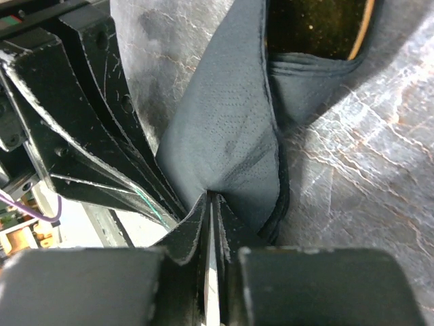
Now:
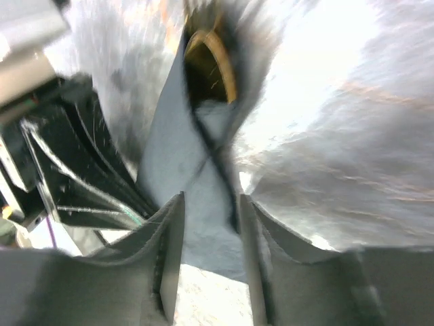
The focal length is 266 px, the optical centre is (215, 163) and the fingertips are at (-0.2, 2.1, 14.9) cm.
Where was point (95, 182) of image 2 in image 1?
[99, 151]
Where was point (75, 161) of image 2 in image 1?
[73, 118]
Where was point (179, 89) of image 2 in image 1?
[251, 26]
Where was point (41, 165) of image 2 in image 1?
[26, 118]
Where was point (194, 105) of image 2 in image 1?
[271, 58]
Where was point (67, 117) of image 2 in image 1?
[65, 51]
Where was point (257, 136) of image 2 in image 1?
[362, 125]
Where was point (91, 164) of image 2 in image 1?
[97, 124]
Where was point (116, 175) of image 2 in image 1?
[128, 143]
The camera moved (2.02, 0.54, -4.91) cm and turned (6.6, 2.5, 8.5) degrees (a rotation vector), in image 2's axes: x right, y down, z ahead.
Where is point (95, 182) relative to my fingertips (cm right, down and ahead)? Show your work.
Match in image 1: (99, 151)
Lens distortion: small
Without the rotation = (99, 151) rotated by (-6.6, -2.5, -8.5) degrees = (86, 200)
Disparity in y = 200 − 182 = 18 px
Pixels from centre = 200 − 163 = 37 px
Depth = (focal length × move down − pixels from centre × move ahead) ÷ disparity = (266 × 0.54 − 37 × (-4.91)) ÷ 18 = (143.64 − (-181.67)) ÷ 18 = 325.31 ÷ 18 = 18.1 cm
Right of the camera = (x − centre x) × depth ÷ focal length = (95 − 215) × 18.1 ÷ 266 = -8.2 cm
Down from the camera = (y − centre y) × depth ÷ focal length = (182 − 163) × 18.1 ÷ 266 = 1.3 cm
From the fingertips = (right, down, depth) − fingertips = (-8.2, 1.3, 18.1) − (-0.2, 2.1, 14.9) = (-8.0, -0.8, 3.2) cm
Between the fingers? no
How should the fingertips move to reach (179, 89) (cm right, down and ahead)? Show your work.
Match in image 1: (251, 26)
Lens distortion: small
Without the rotation = (251, 26) rotated by (-6.6, -2.5, -8.5) degrees = (220, 60)
Disparity in x = 220 − 179 = 41 px
Pixels from centre = 220 − 215 = 5 px
Depth = (focal length × move right − pixels from centre × move ahead) ÷ disparity = (266 × 2.02 − 5 × (-4.91)) ÷ 41 = (537.32 − (-24.55)) ÷ 41 = 561.87 ÷ 41 = 13.7 cm
Right of the camera = (x − centre x) × depth ÷ focal length = (179 − 215) × 13.7 ÷ 266 = -1.9 cm
Down from the camera = (y − centre y) × depth ÷ focal length = (89 − 163) × 13.7 ÷ 266 = -3.8 cm
From the fingertips = (right, down, depth) − fingertips = (-1.9, -3.8, 13.7) − (-0.2, 2.1, 14.9) = (-1.7, -5.9, -1.2) cm
Between the fingers? no
